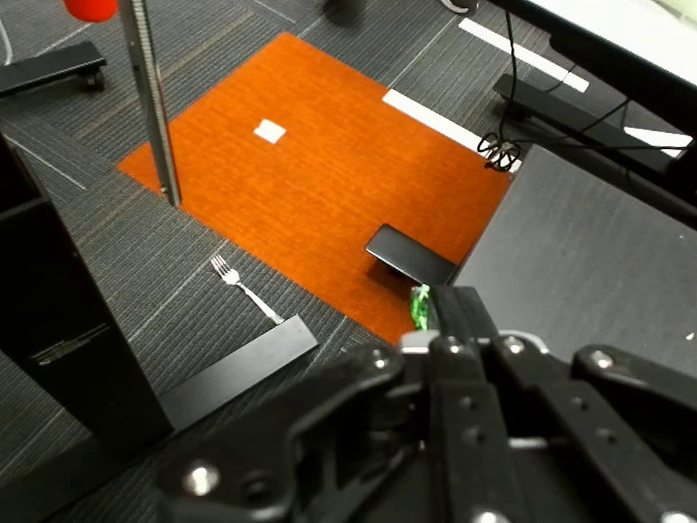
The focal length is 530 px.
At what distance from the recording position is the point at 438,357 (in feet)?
0.401

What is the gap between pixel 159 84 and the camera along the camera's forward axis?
18.7 centimetres

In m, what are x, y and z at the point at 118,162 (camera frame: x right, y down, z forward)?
(-0.488, -0.210, 1.137)

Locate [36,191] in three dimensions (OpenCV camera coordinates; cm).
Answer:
(-18.6, -4.2, 32.0)

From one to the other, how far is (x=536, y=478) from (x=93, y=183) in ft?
3.851

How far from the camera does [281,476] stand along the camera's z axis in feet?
0.288

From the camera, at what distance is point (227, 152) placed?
1195 mm

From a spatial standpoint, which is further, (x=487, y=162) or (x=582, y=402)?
(x=487, y=162)

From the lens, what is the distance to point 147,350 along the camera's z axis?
94.5 centimetres

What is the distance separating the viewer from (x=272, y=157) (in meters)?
1.206

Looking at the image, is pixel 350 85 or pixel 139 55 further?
pixel 350 85

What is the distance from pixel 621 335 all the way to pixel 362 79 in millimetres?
1272

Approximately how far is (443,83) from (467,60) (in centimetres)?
13.4

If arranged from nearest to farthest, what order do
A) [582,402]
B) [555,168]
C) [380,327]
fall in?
[582,402] → [555,168] → [380,327]

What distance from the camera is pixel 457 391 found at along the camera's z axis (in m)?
0.101

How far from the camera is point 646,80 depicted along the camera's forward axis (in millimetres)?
501

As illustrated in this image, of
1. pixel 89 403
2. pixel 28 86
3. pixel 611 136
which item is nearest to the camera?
pixel 89 403

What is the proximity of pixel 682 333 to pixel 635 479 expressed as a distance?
0.567ft

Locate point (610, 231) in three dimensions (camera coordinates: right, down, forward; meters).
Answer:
(0.120, -0.014, 0.242)

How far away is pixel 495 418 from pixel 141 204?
110.5 centimetres

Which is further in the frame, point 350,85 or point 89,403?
point 350,85

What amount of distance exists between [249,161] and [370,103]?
1.185 feet

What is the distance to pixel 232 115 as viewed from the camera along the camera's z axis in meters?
1.252
